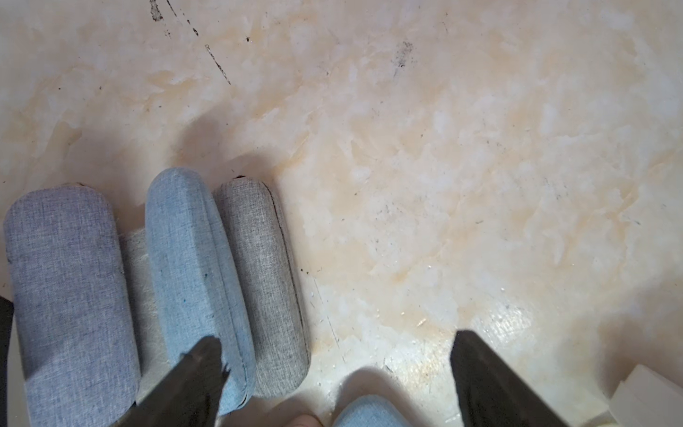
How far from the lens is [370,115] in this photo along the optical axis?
0.269 m

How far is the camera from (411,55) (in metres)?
0.263

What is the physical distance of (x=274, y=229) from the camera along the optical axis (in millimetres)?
251

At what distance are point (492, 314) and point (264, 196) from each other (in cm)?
20.2

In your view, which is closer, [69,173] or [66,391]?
[66,391]

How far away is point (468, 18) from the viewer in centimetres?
25.7

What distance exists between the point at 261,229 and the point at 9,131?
292mm

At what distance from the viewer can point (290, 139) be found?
0.277 meters

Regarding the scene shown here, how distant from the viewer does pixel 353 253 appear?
276 millimetres

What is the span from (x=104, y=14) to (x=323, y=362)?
1.214 feet

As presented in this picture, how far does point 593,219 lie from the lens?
25.5 centimetres

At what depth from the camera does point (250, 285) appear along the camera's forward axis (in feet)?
0.809

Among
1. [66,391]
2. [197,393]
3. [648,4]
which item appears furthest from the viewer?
[648,4]

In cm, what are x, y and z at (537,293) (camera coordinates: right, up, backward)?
(15.5, -5.7, -26.2)

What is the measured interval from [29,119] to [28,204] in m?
0.173

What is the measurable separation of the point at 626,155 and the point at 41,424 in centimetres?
43.2

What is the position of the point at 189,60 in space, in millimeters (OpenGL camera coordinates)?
(-142, 134, -283)

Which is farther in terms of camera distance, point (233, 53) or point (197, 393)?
point (233, 53)

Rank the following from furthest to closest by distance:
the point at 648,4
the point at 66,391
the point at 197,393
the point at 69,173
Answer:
the point at 69,173 > the point at 648,4 > the point at 66,391 > the point at 197,393

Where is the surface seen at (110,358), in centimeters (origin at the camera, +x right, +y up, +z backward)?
(-15.0, -8.6, -21.2)

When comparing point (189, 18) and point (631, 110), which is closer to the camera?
point (631, 110)

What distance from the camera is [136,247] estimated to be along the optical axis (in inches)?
10.29

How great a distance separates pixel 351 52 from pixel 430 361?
0.251m
